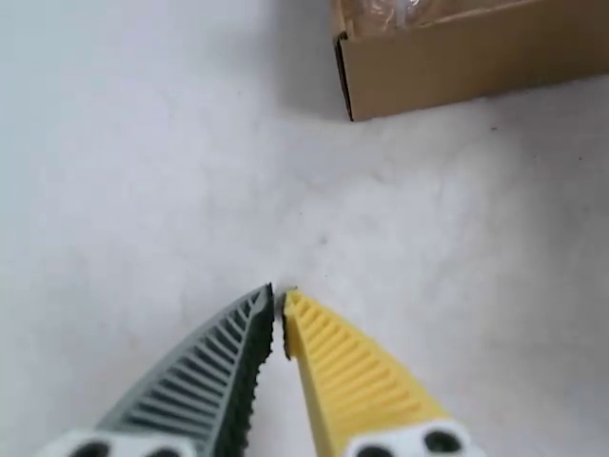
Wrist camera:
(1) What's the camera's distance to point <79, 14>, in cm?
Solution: 30.3 cm
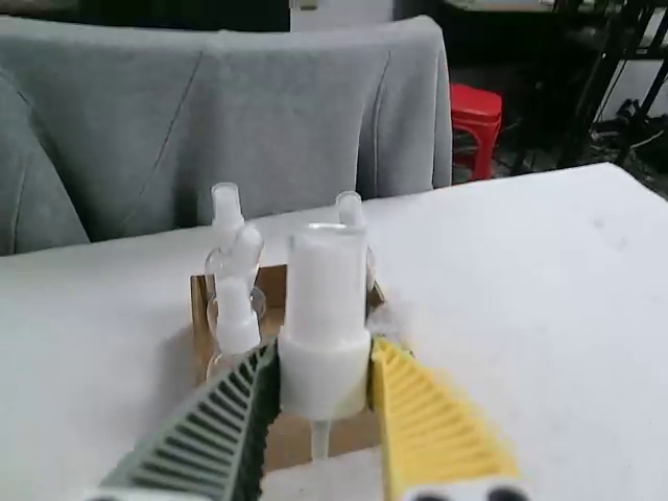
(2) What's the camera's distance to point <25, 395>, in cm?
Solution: 36.1 cm
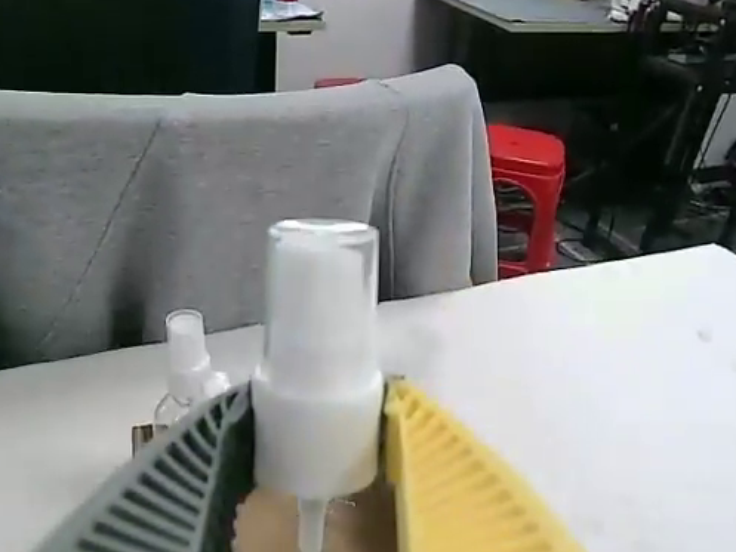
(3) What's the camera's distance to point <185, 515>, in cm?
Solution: 8.7 cm
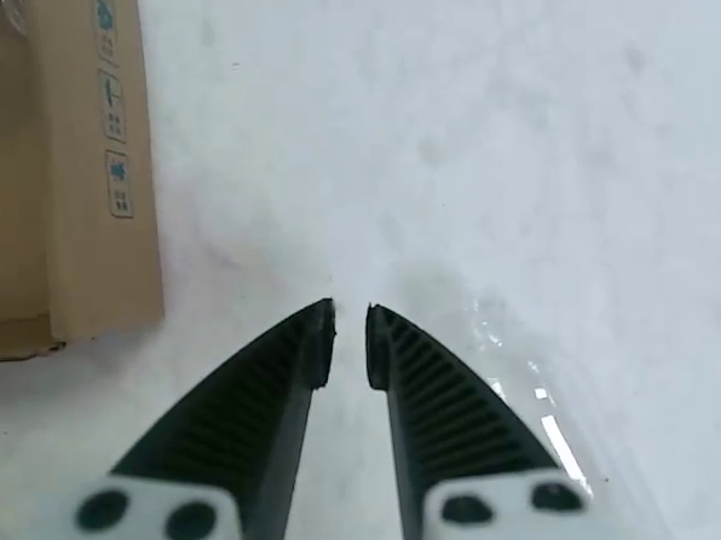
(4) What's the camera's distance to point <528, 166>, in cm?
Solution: 17.2 cm
